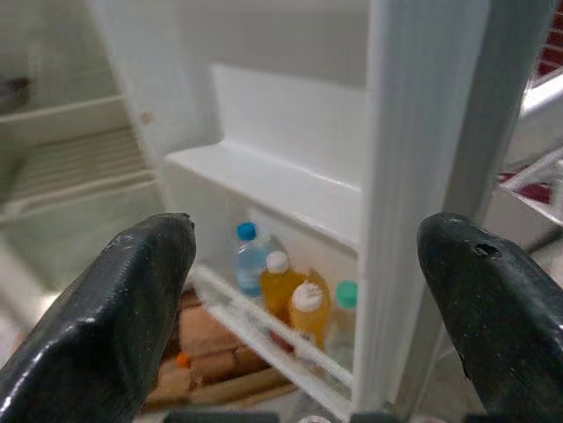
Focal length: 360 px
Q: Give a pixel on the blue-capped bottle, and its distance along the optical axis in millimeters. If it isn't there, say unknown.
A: column 252, row 263, 539 mm
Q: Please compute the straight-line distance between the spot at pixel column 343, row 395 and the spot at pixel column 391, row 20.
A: 457 mm
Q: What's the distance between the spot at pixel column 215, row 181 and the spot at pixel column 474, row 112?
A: 286 mm
